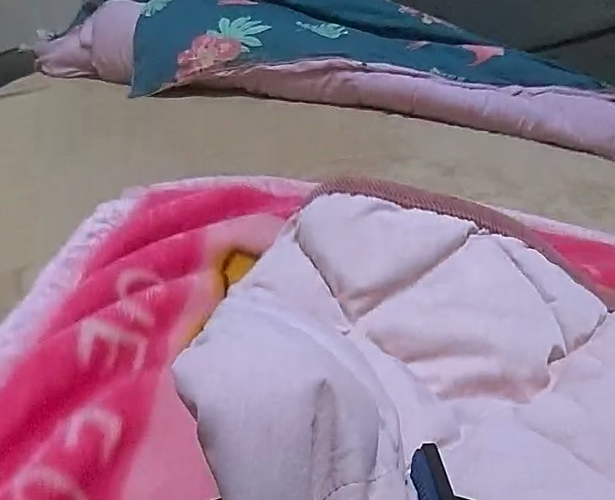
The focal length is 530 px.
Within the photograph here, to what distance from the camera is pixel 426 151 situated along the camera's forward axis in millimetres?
855

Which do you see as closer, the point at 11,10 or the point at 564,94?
the point at 564,94

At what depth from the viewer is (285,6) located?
122.1 centimetres

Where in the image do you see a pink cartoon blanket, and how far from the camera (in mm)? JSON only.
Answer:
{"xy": [58, 406], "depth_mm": 276}

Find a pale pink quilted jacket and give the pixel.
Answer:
(596, 406)

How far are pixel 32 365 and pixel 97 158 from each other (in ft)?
1.59

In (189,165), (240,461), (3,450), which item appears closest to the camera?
(240,461)

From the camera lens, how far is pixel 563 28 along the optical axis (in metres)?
1.60

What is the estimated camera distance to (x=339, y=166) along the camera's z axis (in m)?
0.74

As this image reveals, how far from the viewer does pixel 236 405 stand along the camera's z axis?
9.6cm

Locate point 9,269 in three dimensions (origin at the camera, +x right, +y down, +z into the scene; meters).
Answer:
(-0.279, 0.008, 0.438)

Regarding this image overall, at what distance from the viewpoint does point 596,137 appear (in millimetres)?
1030

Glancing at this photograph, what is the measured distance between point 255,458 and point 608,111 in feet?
4.12

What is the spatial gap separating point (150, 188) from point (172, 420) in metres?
0.35

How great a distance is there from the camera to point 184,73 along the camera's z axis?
1.06m

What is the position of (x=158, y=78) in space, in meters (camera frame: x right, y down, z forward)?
(-0.325, -0.383, 1.084)

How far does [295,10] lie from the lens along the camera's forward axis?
1.21m

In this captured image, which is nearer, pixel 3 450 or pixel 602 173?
pixel 3 450

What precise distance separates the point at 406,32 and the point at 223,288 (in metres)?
1.02
